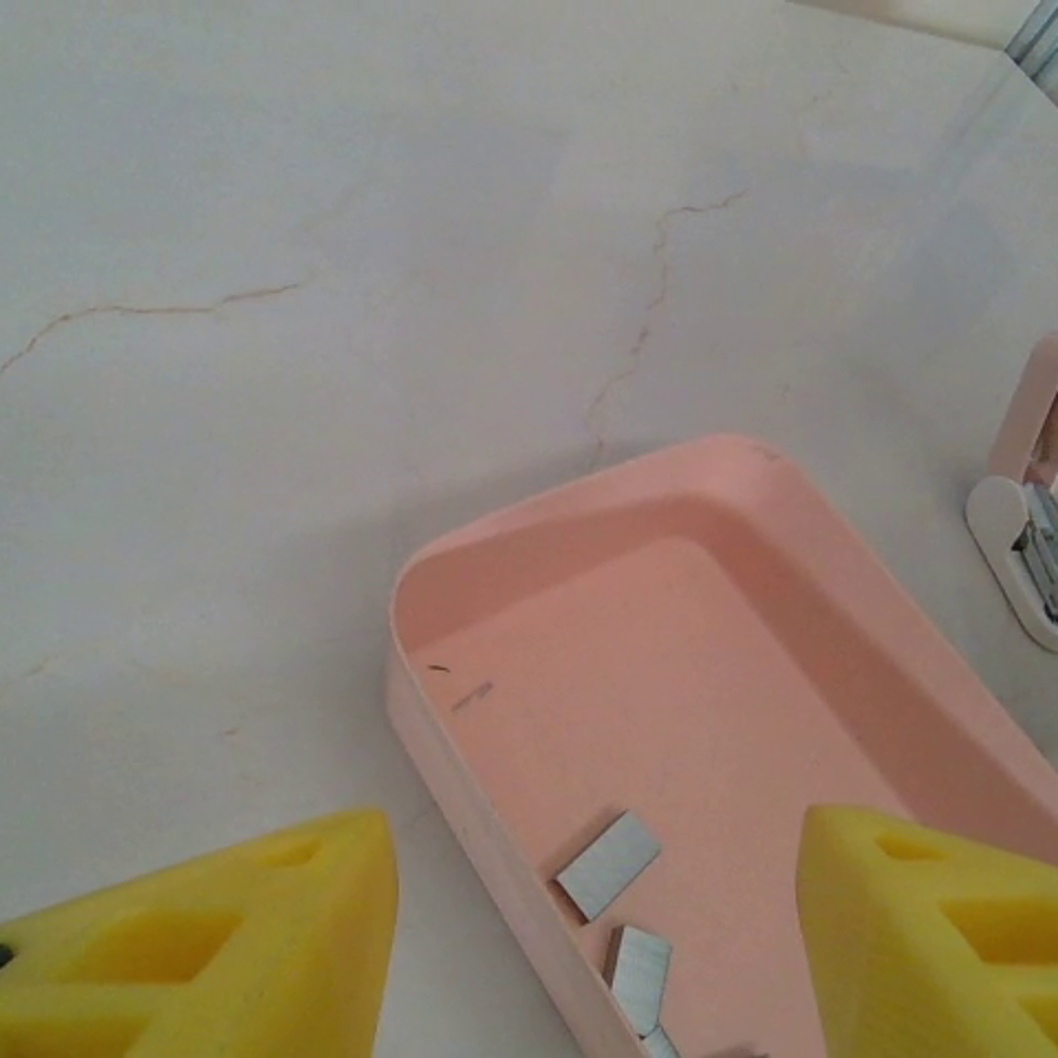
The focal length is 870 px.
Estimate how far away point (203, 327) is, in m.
0.252
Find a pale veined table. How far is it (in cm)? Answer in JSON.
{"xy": [318, 263], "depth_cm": 28.3}
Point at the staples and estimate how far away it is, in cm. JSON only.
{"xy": [611, 862], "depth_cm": 20.2}
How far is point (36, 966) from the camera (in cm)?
6.1
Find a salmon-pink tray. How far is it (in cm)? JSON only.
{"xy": [717, 662], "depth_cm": 25.0}
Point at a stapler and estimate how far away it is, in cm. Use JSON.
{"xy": [1045, 530], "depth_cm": 31.3}
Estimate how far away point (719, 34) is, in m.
0.510
